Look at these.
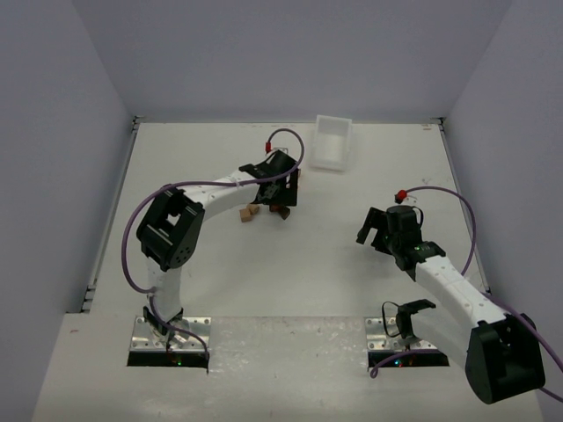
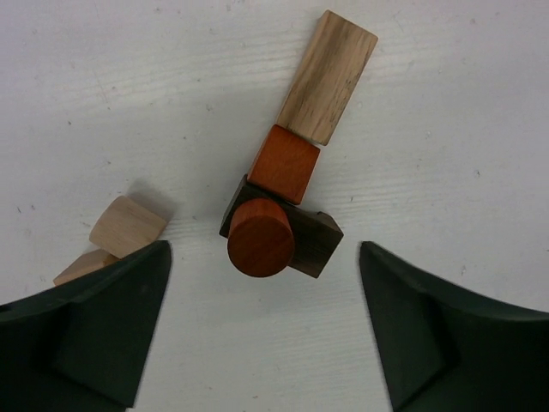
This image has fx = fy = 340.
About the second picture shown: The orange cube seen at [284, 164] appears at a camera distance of 18 centimetres.
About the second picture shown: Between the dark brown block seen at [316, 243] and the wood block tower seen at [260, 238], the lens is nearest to the wood block tower.
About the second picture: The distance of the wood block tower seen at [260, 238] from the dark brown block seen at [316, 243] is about 4 centimetres.
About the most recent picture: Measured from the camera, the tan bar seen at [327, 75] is 17 centimetres away.
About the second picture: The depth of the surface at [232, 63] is 18 centimetres.
